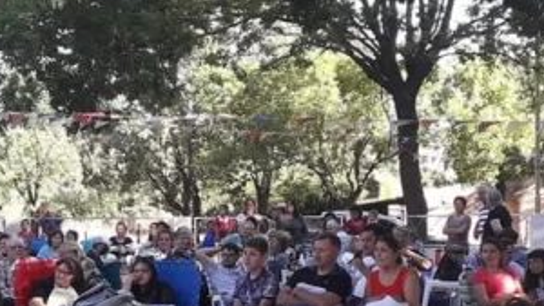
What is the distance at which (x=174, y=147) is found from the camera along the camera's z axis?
45.8m

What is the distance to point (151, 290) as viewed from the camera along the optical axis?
7772mm

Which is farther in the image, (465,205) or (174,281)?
(465,205)

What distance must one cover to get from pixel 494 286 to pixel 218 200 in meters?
42.5

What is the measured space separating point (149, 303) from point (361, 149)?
35840 mm

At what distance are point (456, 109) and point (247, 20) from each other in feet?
64.3

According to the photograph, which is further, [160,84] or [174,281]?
[160,84]

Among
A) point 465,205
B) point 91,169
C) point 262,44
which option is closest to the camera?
point 465,205

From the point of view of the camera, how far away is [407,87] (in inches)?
1011

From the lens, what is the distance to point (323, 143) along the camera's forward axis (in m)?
42.9

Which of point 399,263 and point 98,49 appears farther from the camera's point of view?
point 98,49

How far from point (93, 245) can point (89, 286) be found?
6521mm

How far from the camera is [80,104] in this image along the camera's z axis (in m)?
19.5

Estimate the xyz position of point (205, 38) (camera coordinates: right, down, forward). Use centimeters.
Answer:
(-144, -247, 2322)

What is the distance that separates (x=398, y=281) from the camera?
22.9 feet

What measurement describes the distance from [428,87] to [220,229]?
18.1m

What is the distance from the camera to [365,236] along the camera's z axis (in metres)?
9.33

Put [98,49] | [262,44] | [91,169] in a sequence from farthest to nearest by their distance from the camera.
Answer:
[91,169], [262,44], [98,49]

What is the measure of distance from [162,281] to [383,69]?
1817 centimetres

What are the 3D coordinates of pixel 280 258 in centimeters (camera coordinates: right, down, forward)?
(7, 100, 1023)

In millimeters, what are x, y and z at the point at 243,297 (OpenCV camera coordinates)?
(-202, 1040, 7657)

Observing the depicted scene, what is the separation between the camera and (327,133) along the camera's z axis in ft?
133

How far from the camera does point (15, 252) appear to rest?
991 cm
